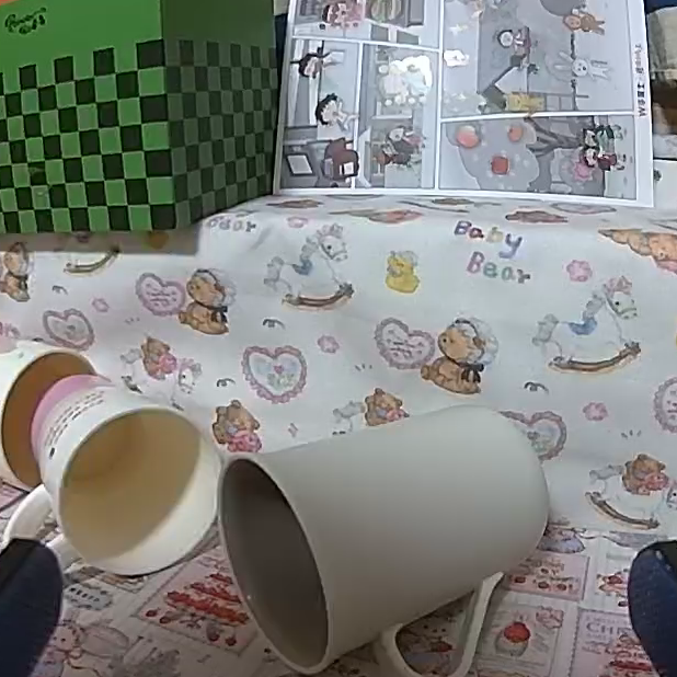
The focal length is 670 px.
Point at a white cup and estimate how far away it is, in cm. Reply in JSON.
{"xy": [348, 538], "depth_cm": 20.9}
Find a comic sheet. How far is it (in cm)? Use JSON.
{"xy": [446, 78], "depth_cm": 37.3}
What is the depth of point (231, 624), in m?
0.256
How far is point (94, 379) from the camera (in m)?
0.346
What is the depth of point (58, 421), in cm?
28.5
